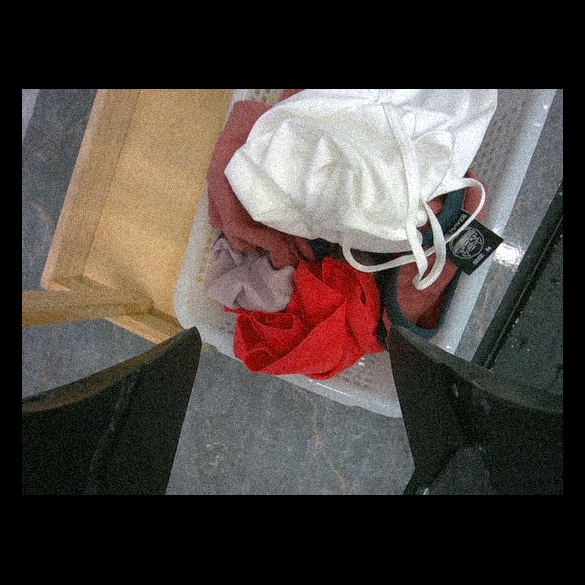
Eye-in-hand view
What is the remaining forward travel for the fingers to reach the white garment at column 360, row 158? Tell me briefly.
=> Estimated 0.122 m.
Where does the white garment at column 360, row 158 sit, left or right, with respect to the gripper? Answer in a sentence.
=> For the white garment at column 360, row 158, it's right.
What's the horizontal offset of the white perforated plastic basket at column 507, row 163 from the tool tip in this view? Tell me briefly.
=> Roughly 0.176 m to the right.
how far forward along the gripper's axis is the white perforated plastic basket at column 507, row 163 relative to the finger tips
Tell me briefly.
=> Around 0.174 m to go.
